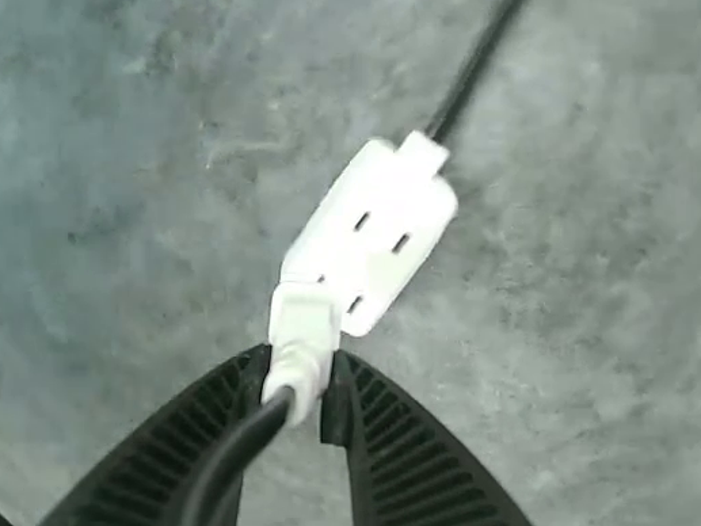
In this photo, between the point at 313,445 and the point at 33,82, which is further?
the point at 313,445

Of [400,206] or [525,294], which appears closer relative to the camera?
[400,206]

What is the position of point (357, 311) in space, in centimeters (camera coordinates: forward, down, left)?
(16.9, 1.3, -0.2)

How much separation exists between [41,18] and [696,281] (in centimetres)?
19.8

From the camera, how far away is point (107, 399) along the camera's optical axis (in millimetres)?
205

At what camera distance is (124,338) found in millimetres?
195

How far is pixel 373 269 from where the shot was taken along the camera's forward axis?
0.538 ft

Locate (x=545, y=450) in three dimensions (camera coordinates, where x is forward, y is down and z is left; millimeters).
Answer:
(211, 65, -67)

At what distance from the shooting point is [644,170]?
17.3 centimetres

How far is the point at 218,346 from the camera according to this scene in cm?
19.6

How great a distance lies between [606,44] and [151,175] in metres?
0.13

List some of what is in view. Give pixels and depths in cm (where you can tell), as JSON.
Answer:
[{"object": "white plug", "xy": [301, 324]}, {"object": "white outlet block", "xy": [376, 223], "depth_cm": 15.9}]

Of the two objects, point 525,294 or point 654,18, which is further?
point 525,294

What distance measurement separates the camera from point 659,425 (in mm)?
206

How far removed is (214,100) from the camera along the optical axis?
166 millimetres

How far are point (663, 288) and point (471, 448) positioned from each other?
81 mm

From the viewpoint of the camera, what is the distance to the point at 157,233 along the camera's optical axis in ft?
0.59

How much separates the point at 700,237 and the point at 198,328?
6.04 inches
